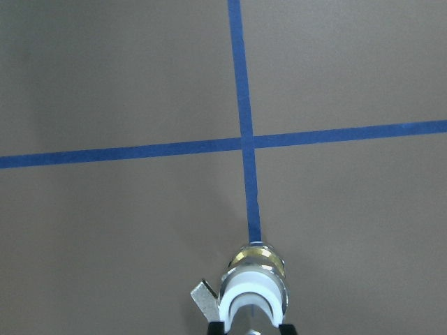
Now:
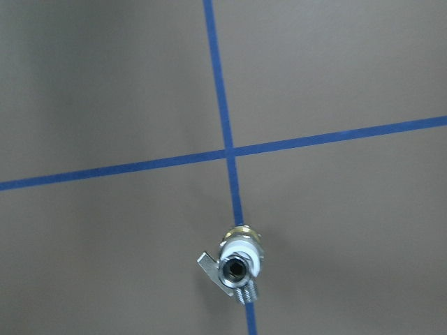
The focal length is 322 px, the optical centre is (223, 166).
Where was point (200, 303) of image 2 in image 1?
out of view
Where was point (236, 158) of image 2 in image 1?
[256, 150]
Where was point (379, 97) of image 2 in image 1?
out of view
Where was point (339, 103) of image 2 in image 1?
[401, 85]
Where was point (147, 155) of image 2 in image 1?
[132, 139]
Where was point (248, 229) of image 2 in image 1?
[269, 253]
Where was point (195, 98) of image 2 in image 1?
[205, 63]
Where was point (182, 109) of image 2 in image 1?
[185, 78]
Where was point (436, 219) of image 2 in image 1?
out of view
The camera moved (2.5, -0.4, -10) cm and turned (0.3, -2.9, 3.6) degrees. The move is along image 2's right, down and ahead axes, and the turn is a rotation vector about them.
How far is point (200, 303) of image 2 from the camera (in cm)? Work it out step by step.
Match in image 1: out of view, so can't triangulate
Estimated depth: about 36.5 cm
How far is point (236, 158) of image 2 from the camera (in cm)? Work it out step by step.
Match in image 1: (256, 150)
Lens distortion: small
Corrected for the turn = (256, 150) rotated by (-0.3, 2.9, -3.6) degrees = (272, 149)
Parallax in x = 272 - 236 = 36 px
Pixels from centre = 272 - 223 = 49 px
Depth = (focal length * move right - pixels from centre * move ahead) / parallax = (322 * 2.5 - 49 * (-10)) / 36 = (805 - (-490)) / 36 = 1295 / 36 = 36.0 cm
